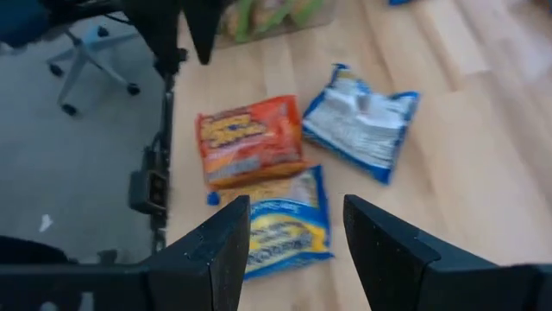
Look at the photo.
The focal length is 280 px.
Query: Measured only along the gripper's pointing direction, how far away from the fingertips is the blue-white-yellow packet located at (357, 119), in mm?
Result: 241 millimetres
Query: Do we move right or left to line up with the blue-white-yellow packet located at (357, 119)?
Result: right
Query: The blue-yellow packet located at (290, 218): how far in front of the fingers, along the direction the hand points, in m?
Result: 0.158 metres
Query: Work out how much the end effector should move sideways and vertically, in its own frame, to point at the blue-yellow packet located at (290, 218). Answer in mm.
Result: right 7 millimetres, down 109 millimetres
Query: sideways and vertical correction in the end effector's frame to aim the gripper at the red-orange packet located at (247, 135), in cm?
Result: left 4.3 centimetres, down 4.2 centimetres
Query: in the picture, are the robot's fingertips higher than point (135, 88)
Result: no
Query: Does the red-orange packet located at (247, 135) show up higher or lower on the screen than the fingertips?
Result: higher
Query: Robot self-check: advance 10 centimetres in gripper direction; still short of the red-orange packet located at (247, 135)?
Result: yes
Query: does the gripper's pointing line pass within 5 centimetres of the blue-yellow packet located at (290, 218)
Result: no
